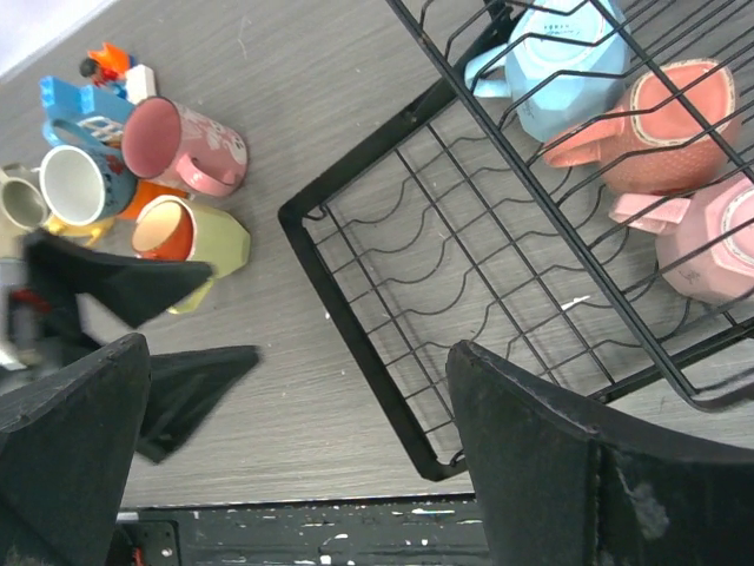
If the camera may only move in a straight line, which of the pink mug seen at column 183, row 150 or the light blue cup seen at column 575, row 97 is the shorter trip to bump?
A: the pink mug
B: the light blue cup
B
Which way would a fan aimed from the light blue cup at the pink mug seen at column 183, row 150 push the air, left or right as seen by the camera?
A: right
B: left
B
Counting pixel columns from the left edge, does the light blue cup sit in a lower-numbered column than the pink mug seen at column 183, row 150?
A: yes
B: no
B
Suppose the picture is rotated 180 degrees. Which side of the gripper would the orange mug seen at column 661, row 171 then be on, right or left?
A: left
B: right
A
